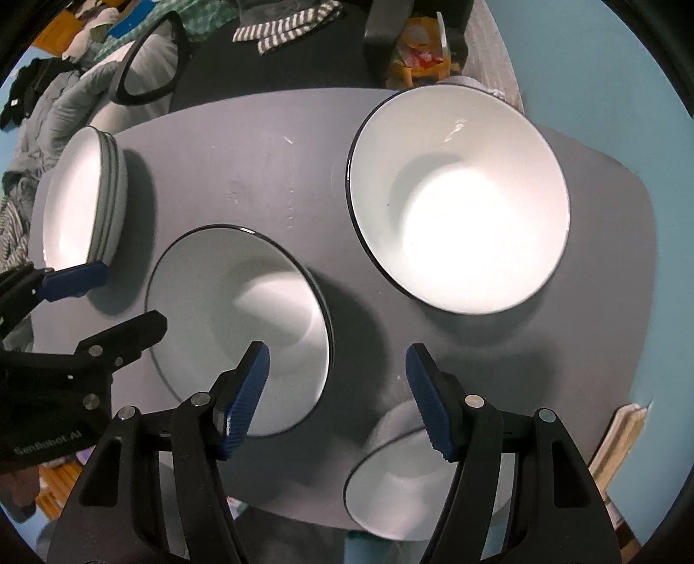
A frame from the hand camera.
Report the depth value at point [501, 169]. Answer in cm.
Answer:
11.9
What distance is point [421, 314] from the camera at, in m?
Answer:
0.161
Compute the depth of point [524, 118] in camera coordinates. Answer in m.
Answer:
0.086
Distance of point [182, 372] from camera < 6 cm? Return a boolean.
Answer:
False
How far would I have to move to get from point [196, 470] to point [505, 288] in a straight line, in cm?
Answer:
13.6
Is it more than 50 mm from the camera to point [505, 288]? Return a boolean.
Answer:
True
